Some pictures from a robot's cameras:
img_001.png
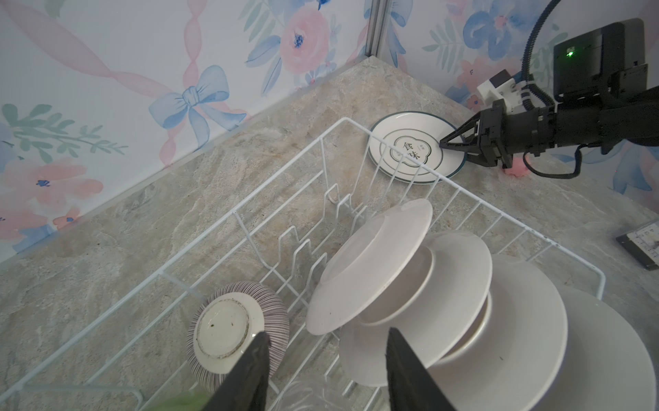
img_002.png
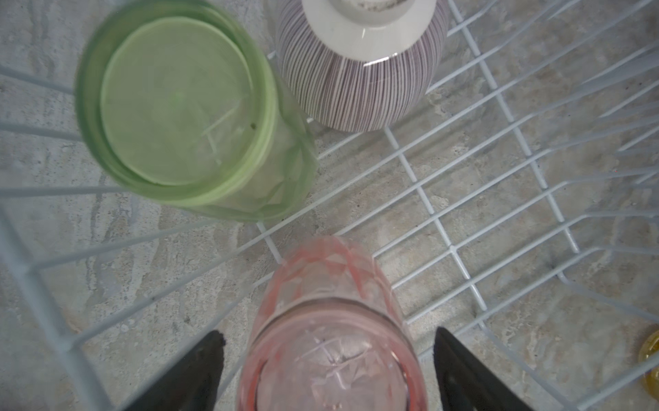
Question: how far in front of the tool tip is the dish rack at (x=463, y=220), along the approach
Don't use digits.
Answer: ten centimetres

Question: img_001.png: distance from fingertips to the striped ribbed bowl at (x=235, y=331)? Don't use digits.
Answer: sixteen centimetres

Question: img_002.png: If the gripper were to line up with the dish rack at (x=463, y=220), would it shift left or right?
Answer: right

